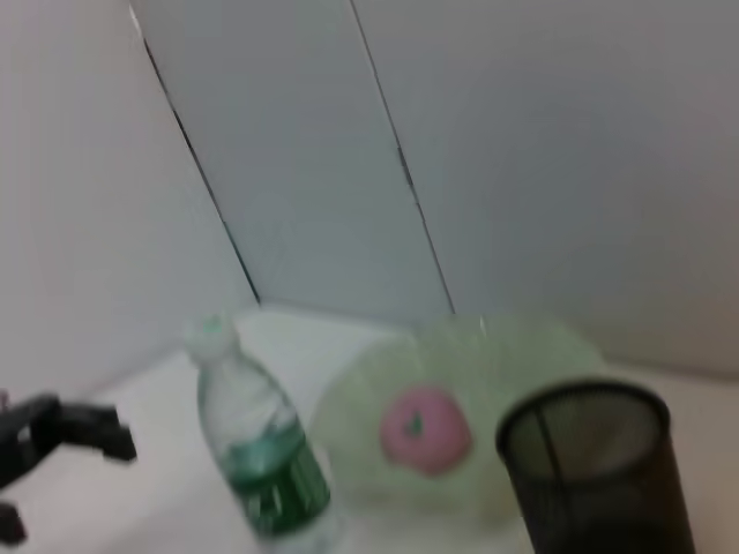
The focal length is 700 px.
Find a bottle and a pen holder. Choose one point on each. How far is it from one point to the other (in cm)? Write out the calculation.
Bottle: pixel (260, 463), depth ≈ 43.7 cm
Pen holder: pixel (595, 463), depth ≈ 38.7 cm
Offset in the image plane ≈ 19.3 cm
Depth offset = 43.7 - 38.7 = 5.0 cm
Total distance = sqrt(offset in the image plane^2 + depth offset^2) = sqrt(19.3^2 + 5.0^2) = 19.9 cm
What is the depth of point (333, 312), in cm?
86.5
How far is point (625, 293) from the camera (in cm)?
53.2
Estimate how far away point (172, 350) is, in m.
0.932
